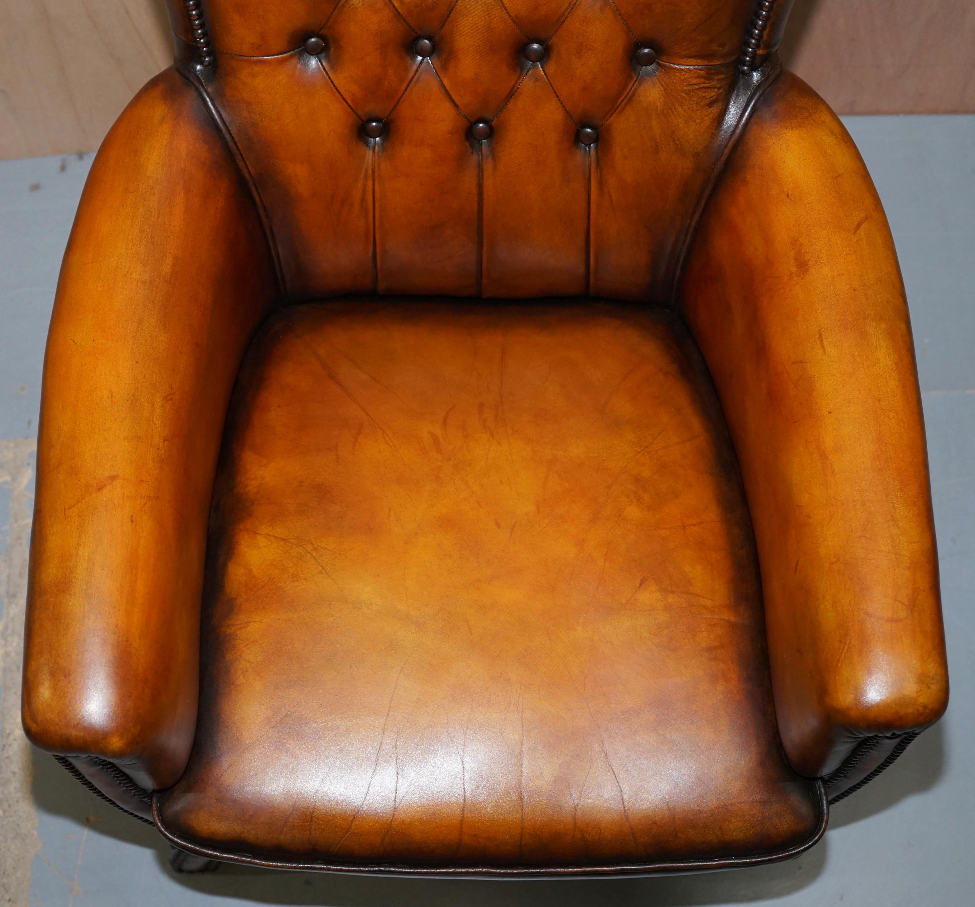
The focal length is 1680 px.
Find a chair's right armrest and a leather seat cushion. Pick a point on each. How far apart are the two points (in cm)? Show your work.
Chair's right armrest: pixel (139, 435), depth ≈ 128.7 cm
Leather seat cushion: pixel (484, 602), depth ≈ 136.6 cm
Gap in the image plane ≈ 29.6 cm
Depth gap = 136.6 − 128.7 = 7.9 cm
Distance = √(gap in the image plane² + depth gap²) = √(29.6² + 7.9²) = 30.6 cm
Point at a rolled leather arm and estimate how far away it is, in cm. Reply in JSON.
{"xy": [823, 434], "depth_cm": 129.8}
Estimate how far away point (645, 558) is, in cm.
138.8
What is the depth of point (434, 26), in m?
1.381
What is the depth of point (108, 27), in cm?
185.5
